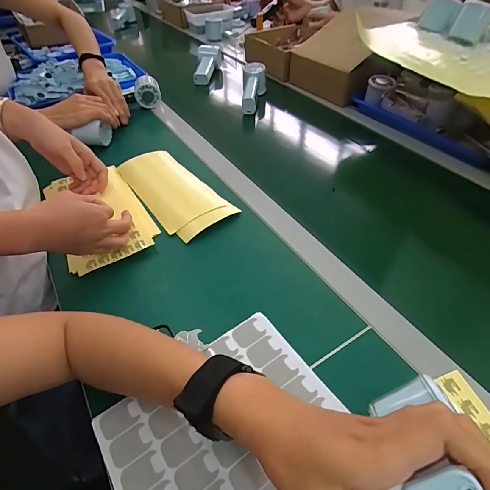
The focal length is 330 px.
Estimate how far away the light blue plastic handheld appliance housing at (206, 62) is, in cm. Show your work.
Opposite edges: (211, 45), (204, 85)
Physical size ≈ 11.4 cm
Size in pixels = √((211 - 204)² + (85 - 45)²) = 41 px
Distance from the camera = focal length · physical size / size in pixels = 330 · 11.4 / 41 = 91.8 cm
